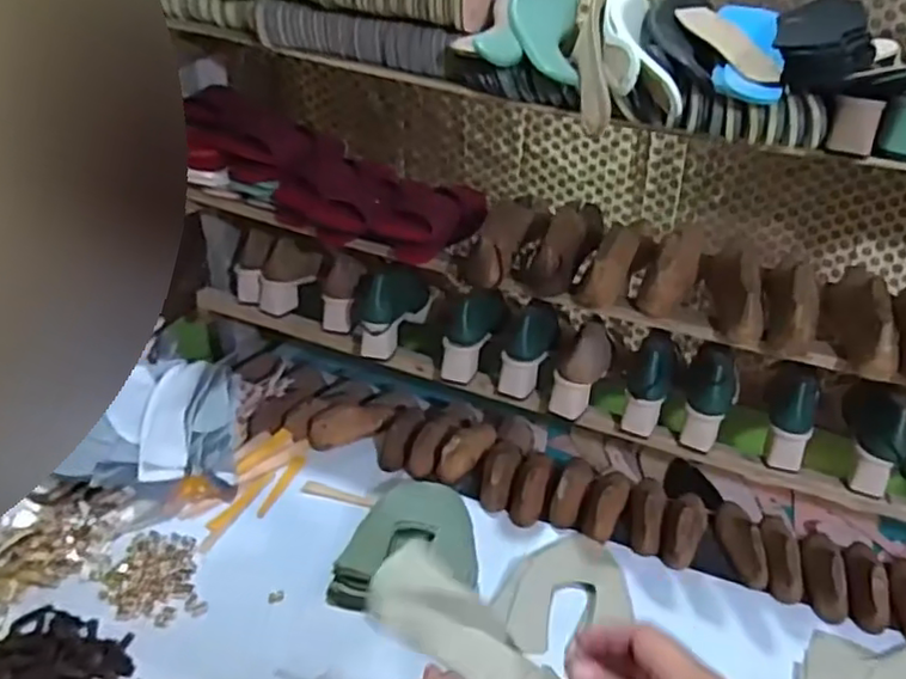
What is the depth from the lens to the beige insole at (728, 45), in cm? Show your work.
Edges: (687, 8), (777, 82)
True size across the line of sight ≈ 13.0 cm
Size in pixels = √((777 - 687)² + (82 - 8)²) = 117 px
Focal length ≈ 710 px
Depth = focal length × true size / size in pixels = 710 × 13.0 / 117 = 78.9 cm
